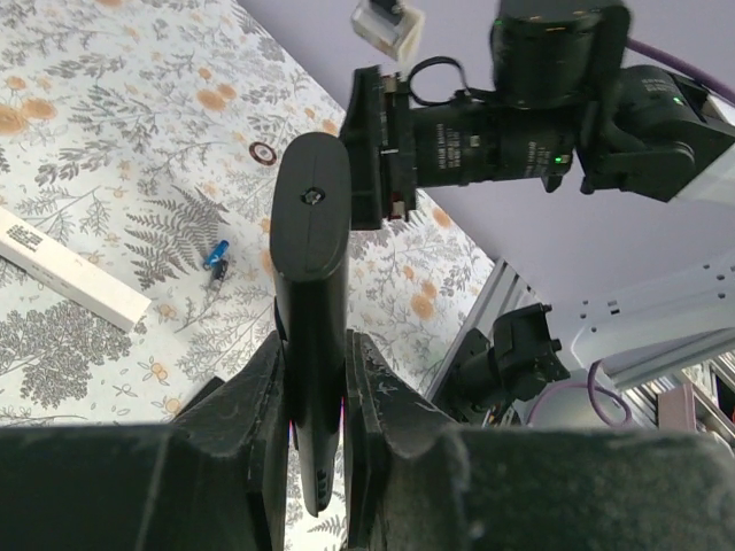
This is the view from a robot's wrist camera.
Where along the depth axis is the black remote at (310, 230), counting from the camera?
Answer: Looks like 85 mm.
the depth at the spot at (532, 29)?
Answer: The spot at (532, 29) sits about 274 mm away.
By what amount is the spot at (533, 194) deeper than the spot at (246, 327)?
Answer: Around 312 mm deeper.
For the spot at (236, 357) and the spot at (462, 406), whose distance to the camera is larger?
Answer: The spot at (462, 406) is further.
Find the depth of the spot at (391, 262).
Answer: Its depth is about 706 mm.
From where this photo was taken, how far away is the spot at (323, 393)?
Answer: The camera is 107 mm from the spot at (323, 393).
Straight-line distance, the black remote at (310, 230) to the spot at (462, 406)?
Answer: Straight line: 574 mm.
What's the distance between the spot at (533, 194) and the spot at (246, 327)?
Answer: That's roughly 534 mm.
